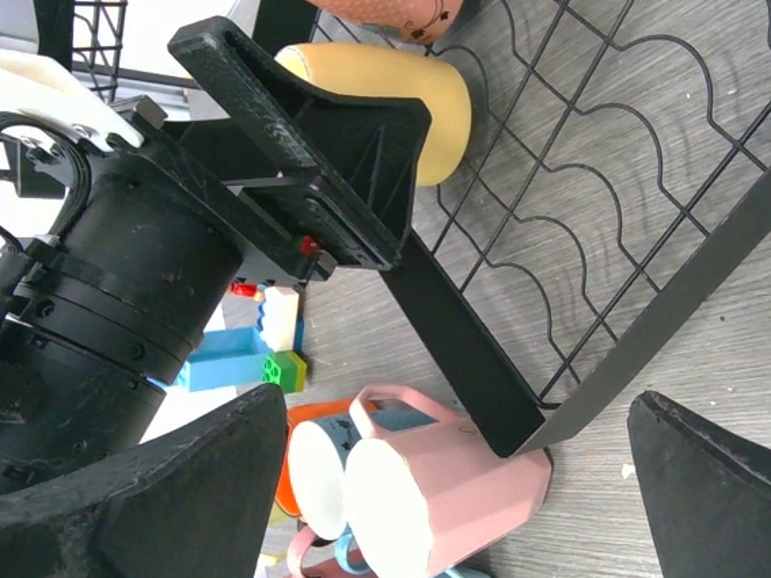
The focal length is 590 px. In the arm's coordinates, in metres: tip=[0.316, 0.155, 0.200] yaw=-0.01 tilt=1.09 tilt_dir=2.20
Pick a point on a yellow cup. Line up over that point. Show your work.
Yellow cup: pixel (353, 68)
Spot straight below the gripper: (761, 348)
Offset right in the picture ≈ -0.180 m
Offset up in the picture ≈ 0.149 m
Picture right, in the arm's axes = (cos(yaw), sin(yaw)) = (cos(-0.01), sin(-0.01)) = (1.000, -0.010)
Picture up, in the arm's axes = (-sin(yaw), cos(yaw)) = (0.010, 1.000)
Move = offset right × picture right + offset up × picture up = -0.180 × (1.000, -0.010) + 0.149 × (0.010, 1.000) = (-0.179, 0.151) m
New position = tip + move = (0.316, 0.155) + (-0.179, 0.151) = (0.137, 0.306) m
Length of the move = √((-0.179)² + 0.151²) = 0.234 m
Already lined up (within 0.02 m)? 0.234 ≥ 0.02, so no
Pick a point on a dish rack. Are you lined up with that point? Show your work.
Dish rack: pixel (672, 111)
Spot straight below the gripper: (761, 348)
Offset right in the picture ≈ -0.045 m
Offset up in the picture ≈ 0.117 m
Picture right, in the arm's axes = (cos(yaw), sin(yaw)) = (cos(-0.01), sin(-0.01)) = (1.000, -0.010)
Picture up, in the arm's axes = (-sin(yaw), cos(yaw)) = (0.010, 1.000)
Move = offset right × picture right + offset up × picture up = -0.045 × (1.000, -0.010) + 0.117 × (0.010, 1.000) = (-0.044, 0.117) m
New position = tip + move = (0.316, 0.155) + (-0.044, 0.117) = (0.272, 0.272) m
Length of the move = √((-0.044)² + 0.117²) = 0.125 m
Lined up (within 0.02 m)? 0.125 ≥ 0.02, so no
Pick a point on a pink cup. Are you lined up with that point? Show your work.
Pink cup: pixel (437, 498)
Spot straight below the gripper: (761, 348)
Offset right in the picture ≈ -0.117 m
Offset up in the picture ≈ -0.079 m
Picture right, in the arm's axes = (cos(yaw), sin(yaw)) = (cos(-0.01), sin(-0.01)) = (1.000, -0.010)
Picture up, in the arm's axes = (-sin(yaw), cos(yaw)) = (0.010, 1.000)
Move = offset right × picture right + offset up × picture up = -0.117 × (1.000, -0.010) + (-0.079) × (0.010, 1.000) = (-0.118, -0.078) m
New position = tip + move = (0.316, 0.155) + (-0.118, -0.078) = (0.198, 0.077) m
Length of the move = √((-0.118)² + (-0.078)²) = 0.141 m
Lined up (within 0.02 m)? 0.141 ≥ 0.02, so no
